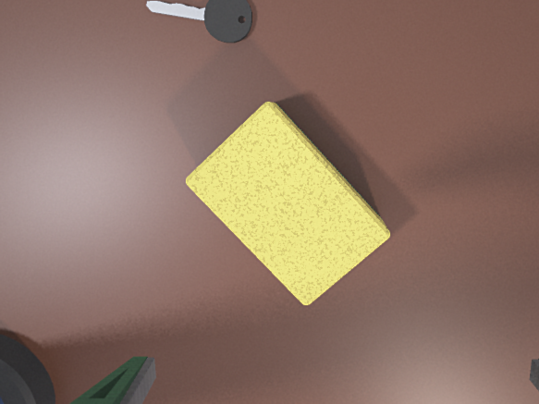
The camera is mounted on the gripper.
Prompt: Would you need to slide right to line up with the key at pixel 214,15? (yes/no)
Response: No.

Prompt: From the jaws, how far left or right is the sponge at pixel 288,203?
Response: Left 1.7 centimeters.

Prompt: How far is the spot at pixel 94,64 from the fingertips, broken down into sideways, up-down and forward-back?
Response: Left 12.7 centimeters, then up 8.8 centimeters, then forward 14.1 centimeters.

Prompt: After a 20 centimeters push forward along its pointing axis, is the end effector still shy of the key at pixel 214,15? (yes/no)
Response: No.

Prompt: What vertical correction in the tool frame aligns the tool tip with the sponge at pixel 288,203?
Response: Up 1.7 centimeters.

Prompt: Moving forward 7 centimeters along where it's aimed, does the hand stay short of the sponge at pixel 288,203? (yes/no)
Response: Yes.

